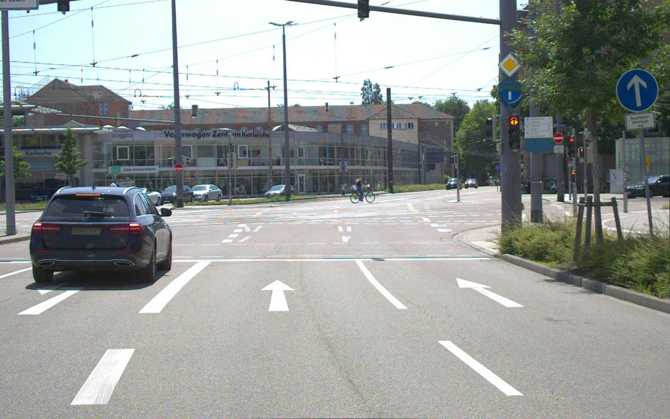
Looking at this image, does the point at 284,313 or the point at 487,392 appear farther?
the point at 284,313

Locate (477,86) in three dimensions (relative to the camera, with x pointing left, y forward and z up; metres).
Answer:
(-3.47, 28.57, 2.81)

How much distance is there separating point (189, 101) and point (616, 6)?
5709 cm

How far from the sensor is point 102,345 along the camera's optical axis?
36.9ft

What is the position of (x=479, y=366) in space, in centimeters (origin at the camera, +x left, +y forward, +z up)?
(-124, 1012, -135)

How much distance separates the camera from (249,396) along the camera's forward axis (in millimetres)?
8605

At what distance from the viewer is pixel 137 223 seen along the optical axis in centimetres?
1762

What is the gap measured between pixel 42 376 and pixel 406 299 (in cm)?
721

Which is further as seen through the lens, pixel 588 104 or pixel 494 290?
pixel 588 104

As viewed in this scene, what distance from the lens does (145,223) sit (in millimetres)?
17855

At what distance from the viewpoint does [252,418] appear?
26.2ft

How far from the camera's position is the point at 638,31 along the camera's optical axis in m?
19.6

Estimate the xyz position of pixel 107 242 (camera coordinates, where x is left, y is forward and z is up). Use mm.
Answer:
(3312, 17600, -547)

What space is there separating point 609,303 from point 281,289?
483 cm

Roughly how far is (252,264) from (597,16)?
316 inches

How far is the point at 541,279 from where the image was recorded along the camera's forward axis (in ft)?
64.6

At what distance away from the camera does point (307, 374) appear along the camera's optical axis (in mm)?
9748

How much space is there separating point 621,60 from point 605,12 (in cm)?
85

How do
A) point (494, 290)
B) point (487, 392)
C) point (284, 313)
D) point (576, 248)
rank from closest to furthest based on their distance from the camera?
point (487, 392), point (284, 313), point (494, 290), point (576, 248)

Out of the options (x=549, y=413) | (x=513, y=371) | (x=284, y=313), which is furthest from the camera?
(x=284, y=313)

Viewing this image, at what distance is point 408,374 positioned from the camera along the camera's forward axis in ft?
32.2

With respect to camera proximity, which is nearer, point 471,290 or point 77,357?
point 77,357

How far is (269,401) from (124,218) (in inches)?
380
